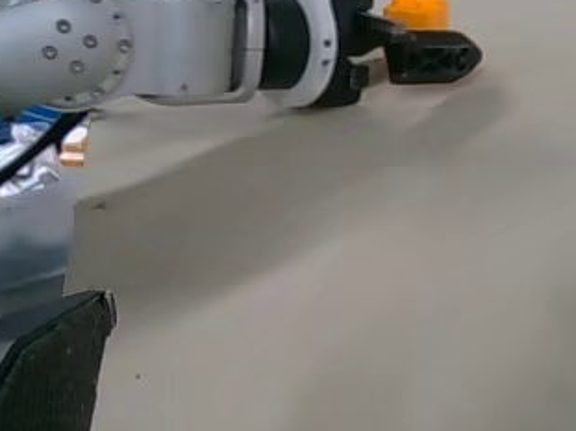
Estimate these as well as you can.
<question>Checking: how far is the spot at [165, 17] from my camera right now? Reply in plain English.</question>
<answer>The camera is separated from the spot at [165, 17] by 32 cm.</answer>
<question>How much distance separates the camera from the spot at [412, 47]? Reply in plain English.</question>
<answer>The camera's distance to the spot at [412, 47] comes out to 41 cm.</answer>
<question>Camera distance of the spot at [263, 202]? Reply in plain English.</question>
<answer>Relative to the camera, the spot at [263, 202] sits at a depth of 34 cm.</answer>
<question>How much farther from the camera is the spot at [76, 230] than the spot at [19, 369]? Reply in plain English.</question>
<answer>Measured from the camera, the spot at [76, 230] sits behind the spot at [19, 369] by 26 cm.</answer>
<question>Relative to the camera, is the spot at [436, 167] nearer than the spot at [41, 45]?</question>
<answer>no</answer>
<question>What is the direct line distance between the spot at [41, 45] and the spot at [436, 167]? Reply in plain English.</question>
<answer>The distance of the spot at [41, 45] from the spot at [436, 167] is about 19 cm.</answer>
